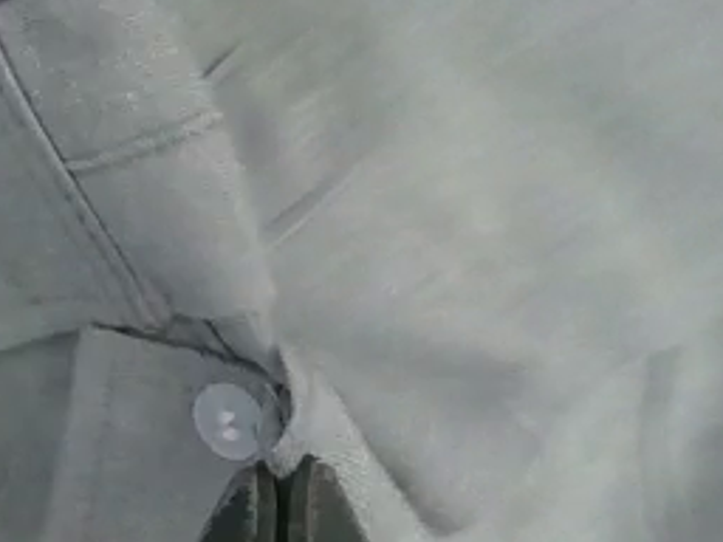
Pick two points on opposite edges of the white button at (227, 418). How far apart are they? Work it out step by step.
Actual size ≈ 1.1 cm
Opposite edges: (227, 385), (227, 458)
Apparent size = 458 − 385 = 73 px
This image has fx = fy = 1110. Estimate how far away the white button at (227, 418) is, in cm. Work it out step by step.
Distance = focal length × actual size ÷ apparent size = 1110 × 1.1 ÷ 73 = 16.7 cm
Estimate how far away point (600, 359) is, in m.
0.213
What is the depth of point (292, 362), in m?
0.175
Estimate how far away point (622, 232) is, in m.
0.208
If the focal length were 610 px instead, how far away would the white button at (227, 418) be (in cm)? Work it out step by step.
Distance = focal length × actual size ÷ apparent size = 610 × 1.1 ÷ 73 = 9.2 cm
